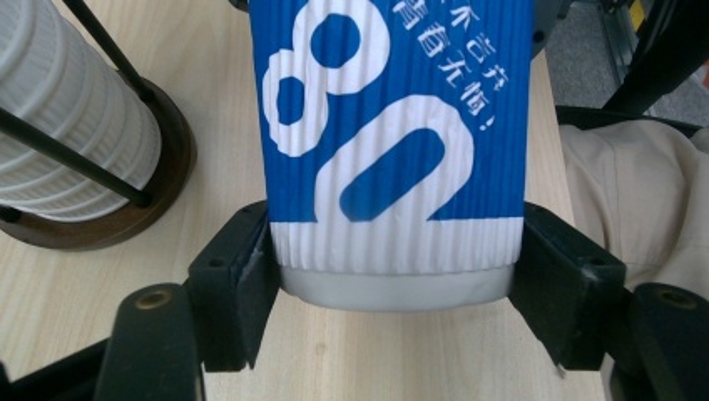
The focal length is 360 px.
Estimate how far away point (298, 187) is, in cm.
6.9
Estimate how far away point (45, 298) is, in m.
0.181
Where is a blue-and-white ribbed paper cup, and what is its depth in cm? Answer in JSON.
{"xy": [392, 79], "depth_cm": 6.3}
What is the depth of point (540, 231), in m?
0.075
